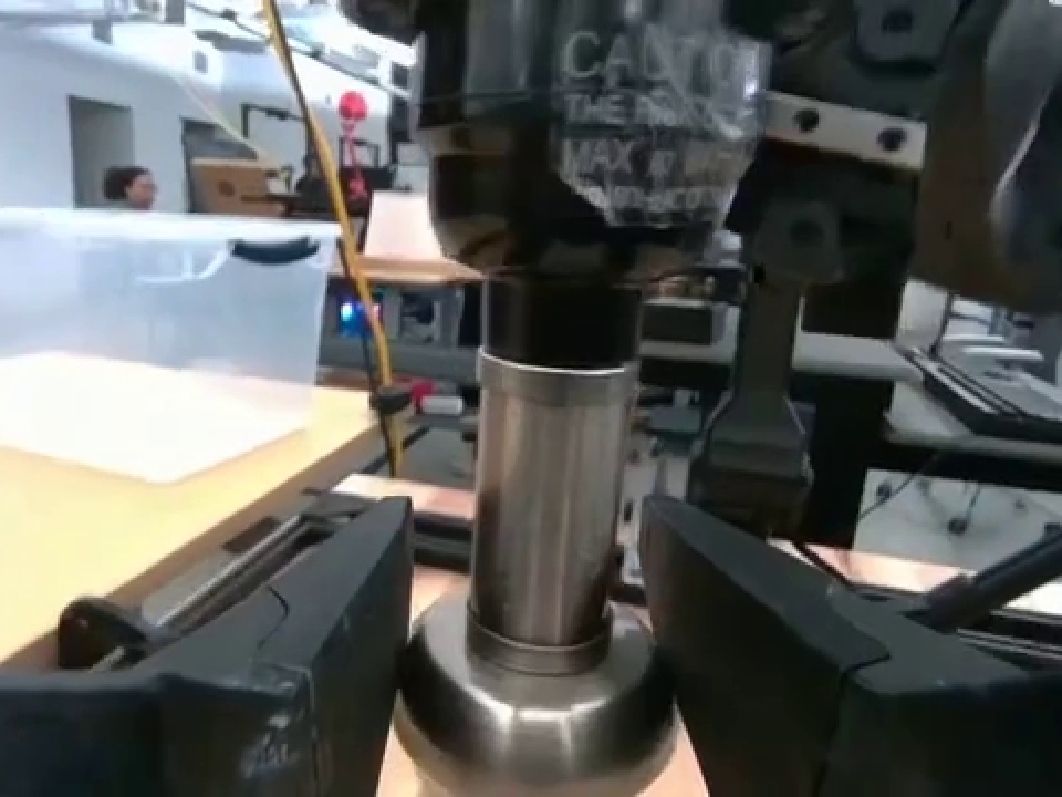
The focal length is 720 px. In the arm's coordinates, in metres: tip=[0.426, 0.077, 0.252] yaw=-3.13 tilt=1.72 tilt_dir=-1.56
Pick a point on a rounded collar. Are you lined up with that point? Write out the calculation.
Rounded collar: at (529, 691)
Where the gripper would land if lowered straight down: below the picture
Offset right in the picture: about -0.002 m
Offset up in the picture: about -0.027 m (as if seen from straight overhead; perspective puts the point's pixel above the landing spot)
Picture right, in the arm's axes = (cos(yaw), sin(yaw)) = (cos(-3.13), sin(-3.13)) = (-1.000, -0.012)
Picture up, in the arm's axes = (-sin(yaw), cos(yaw)) = (0.012, -1.000)
Move = offset right * picture right + offset up * picture up = -0.002 * (-1.000, -0.012) + (-0.027) * (0.012, -1.000) = (0.002, 0.027) m
Goal = tip + move = (0.426, 0.077) + (0.002, 0.027) = (0.428, 0.104) m
Distance to move = sqrt(0.002^2 + 0.027^2) = 0.027 m
Lined up (within 0.02 m)? 0.027 >= 0.02, so no
